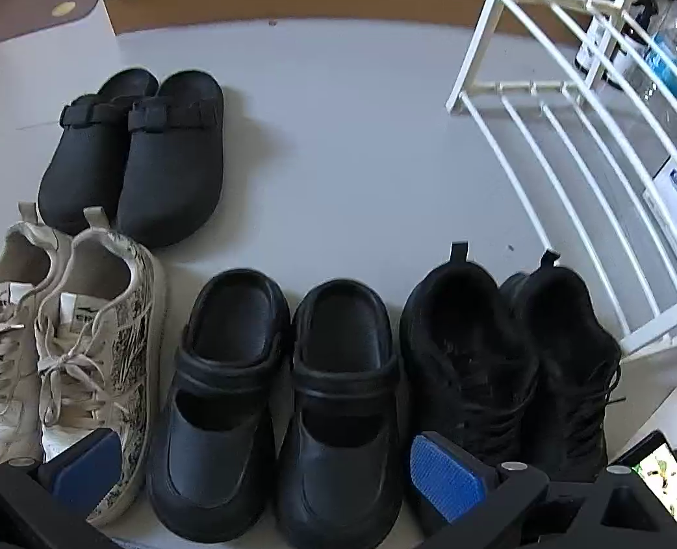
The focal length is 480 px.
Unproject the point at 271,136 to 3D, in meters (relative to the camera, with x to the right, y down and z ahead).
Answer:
(-0.085, -0.186, 0.624)

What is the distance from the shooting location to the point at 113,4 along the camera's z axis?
0.677 meters

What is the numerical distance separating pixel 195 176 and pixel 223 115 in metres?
0.167

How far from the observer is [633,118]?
72.5cm

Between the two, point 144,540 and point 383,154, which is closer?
point 144,540

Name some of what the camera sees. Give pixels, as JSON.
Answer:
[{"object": "white wire rack", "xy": [601, 110]}, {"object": "lit phone", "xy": [672, 493]}]

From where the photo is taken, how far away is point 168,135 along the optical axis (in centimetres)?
51.6

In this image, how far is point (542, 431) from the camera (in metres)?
0.383

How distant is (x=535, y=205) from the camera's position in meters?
0.600

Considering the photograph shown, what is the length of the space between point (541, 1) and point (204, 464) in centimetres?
64.6

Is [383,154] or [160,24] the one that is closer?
[383,154]

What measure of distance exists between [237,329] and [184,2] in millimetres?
607

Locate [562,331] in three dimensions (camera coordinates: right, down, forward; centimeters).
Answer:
(22.1, 5.0, 43.4)

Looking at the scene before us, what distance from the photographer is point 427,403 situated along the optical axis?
40.1 centimetres

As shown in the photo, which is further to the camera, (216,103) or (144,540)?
(216,103)

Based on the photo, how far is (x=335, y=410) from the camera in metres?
0.368

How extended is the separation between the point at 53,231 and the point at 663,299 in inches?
29.59

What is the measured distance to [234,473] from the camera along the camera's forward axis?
35.5 centimetres
